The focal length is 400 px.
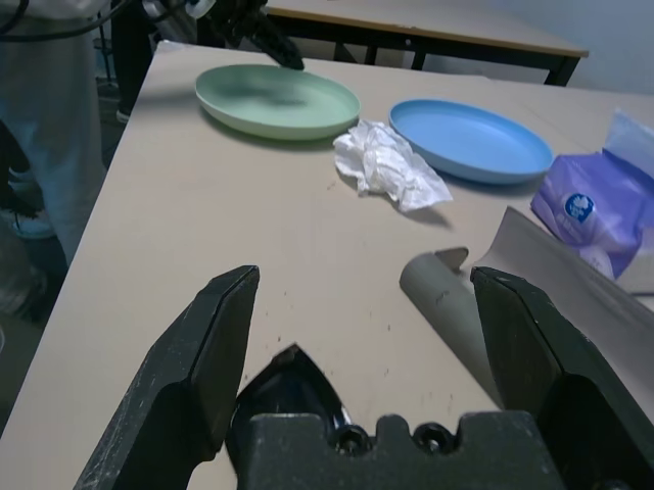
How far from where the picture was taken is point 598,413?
7.0 cm

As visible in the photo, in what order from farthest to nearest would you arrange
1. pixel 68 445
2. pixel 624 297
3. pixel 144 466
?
pixel 624 297 → pixel 68 445 → pixel 144 466

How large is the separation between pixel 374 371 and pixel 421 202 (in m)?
0.168

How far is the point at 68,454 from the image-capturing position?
15.7 centimetres

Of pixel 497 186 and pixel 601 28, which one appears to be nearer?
pixel 497 186

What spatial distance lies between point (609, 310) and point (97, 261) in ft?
0.985

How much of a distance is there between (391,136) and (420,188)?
5.8 centimetres

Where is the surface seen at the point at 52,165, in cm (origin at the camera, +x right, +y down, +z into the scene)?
(-56.5, -16.1, 83.4)

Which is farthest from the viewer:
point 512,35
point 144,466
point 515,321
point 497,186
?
point 512,35

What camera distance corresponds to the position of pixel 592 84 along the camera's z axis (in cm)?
162.6

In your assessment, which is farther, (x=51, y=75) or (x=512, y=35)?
(x=512, y=35)

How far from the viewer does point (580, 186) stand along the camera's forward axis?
1.078ft

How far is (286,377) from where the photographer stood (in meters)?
0.185

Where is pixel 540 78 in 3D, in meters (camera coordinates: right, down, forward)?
(0.859, -0.651, 1.574)

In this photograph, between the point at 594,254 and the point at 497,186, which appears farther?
the point at 497,186

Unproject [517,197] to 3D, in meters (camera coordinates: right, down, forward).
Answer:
(0.197, -0.046, 0.404)

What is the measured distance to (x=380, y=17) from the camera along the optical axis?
3.728ft

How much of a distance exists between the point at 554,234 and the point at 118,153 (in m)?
0.383

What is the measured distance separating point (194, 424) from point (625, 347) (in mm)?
247

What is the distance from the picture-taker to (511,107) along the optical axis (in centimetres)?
64.6

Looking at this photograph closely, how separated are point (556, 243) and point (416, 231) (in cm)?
10.3

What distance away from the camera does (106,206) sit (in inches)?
10.91

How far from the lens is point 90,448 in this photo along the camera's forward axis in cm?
15.9
